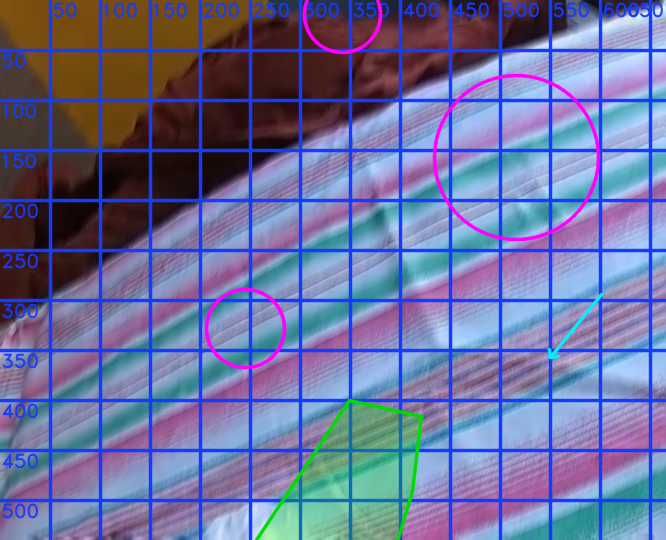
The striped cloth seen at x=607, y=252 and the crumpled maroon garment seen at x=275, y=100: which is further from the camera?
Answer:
The crumpled maroon garment.
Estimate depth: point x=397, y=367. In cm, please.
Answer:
22.9 cm.
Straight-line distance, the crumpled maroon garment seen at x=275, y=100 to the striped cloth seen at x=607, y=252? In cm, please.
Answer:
32.5 cm.
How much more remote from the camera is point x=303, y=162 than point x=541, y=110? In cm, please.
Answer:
7.4 cm.
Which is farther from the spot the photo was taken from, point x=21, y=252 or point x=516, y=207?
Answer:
Point x=21, y=252.
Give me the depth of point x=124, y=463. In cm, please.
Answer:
27.2 cm.
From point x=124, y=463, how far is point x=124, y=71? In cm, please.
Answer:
73.4 cm.
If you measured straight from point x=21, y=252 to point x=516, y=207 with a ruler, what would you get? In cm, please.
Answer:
53.4 cm.
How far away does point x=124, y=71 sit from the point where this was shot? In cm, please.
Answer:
82.1 cm.
